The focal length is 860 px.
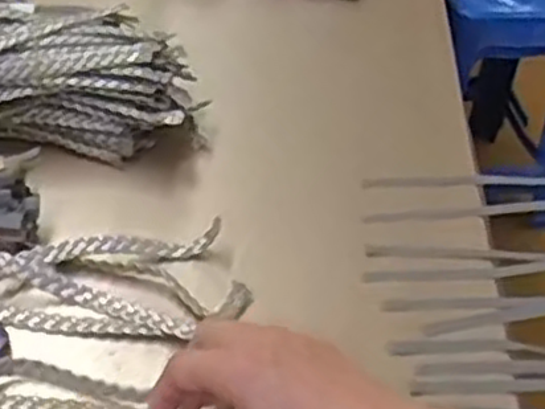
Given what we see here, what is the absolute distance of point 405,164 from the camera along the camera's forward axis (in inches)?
28.97

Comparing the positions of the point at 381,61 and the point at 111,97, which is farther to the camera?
the point at 381,61

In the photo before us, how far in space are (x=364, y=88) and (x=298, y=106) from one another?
0.062 m

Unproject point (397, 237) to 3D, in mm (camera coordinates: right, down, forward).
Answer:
(83, 22, 585)

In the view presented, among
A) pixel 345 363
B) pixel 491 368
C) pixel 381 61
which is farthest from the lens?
pixel 381 61

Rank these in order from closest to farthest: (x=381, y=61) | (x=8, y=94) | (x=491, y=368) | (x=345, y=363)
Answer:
(x=345, y=363)
(x=491, y=368)
(x=8, y=94)
(x=381, y=61)

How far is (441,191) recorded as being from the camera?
0.630 metres

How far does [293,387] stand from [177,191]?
0.239 m

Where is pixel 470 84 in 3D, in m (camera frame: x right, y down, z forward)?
(0.403, -0.247, 1.786)

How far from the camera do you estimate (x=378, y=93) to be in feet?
2.541

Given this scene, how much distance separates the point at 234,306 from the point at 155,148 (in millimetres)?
160

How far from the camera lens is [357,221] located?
585mm

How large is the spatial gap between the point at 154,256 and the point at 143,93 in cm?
12.2

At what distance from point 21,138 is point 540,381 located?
381 mm

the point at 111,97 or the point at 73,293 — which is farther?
the point at 111,97

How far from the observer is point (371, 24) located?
810 millimetres

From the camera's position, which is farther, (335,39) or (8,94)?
(335,39)

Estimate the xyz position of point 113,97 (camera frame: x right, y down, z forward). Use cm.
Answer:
(-11.1, -7.5, 59.1)

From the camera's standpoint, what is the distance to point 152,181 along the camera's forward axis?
1.992 ft

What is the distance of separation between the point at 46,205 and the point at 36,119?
0.071 metres

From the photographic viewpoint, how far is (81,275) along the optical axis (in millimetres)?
530

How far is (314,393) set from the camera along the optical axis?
38.7 centimetres

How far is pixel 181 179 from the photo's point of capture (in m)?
0.619
